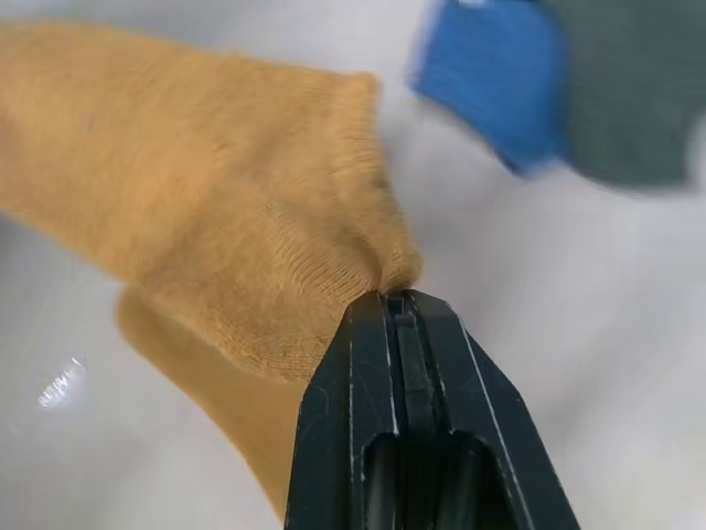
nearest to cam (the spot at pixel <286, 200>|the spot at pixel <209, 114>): the spot at pixel <286, 200>
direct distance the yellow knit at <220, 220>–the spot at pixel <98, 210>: 49 mm
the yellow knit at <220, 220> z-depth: 124 mm
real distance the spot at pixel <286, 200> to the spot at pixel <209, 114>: 50 mm
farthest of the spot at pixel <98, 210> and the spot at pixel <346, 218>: the spot at pixel <98, 210>
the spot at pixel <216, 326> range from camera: 115 mm
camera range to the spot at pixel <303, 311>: 105 mm
